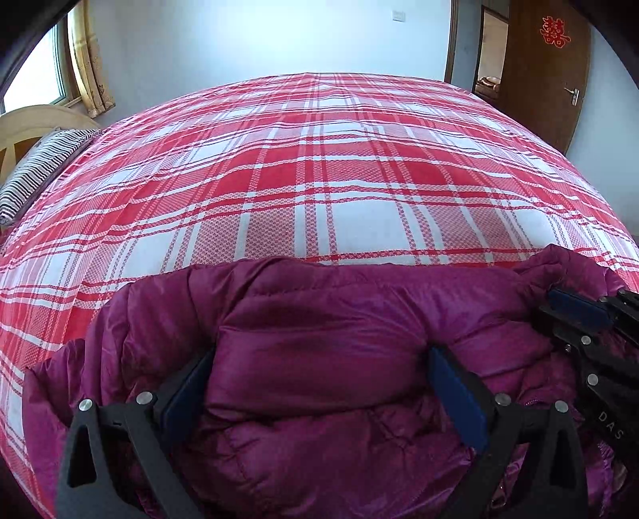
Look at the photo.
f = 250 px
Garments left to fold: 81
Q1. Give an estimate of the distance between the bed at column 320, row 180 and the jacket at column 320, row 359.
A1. Roughly 136 millimeters.

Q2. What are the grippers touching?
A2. a puffy quilted garment

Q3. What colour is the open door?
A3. dark brown

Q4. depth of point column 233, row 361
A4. Looks like 83 millimeters.

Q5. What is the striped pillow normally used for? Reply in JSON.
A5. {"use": "resting the head on"}

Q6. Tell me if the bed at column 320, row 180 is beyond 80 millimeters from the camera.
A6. Yes

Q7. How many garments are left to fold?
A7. There are 81 garments left to fold.

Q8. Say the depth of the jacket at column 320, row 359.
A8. About 84 millimeters.

